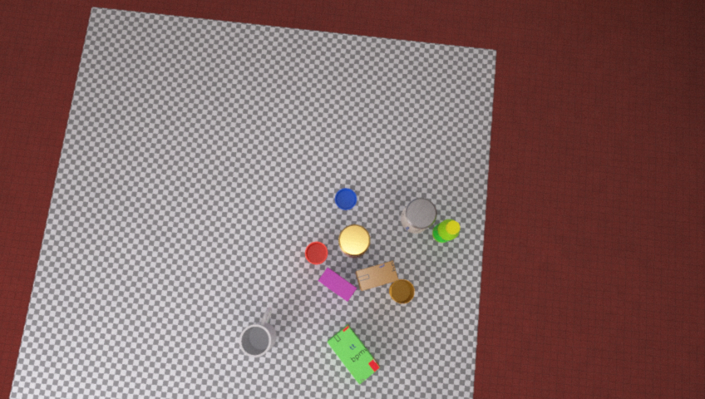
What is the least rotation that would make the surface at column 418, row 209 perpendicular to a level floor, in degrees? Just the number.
90

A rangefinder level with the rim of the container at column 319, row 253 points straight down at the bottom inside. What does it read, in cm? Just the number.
3.1

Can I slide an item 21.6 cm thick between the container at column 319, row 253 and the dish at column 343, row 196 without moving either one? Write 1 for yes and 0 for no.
0

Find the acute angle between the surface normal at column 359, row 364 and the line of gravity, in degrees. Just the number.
0

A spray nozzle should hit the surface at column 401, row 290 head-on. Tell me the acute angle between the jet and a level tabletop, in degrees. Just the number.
90

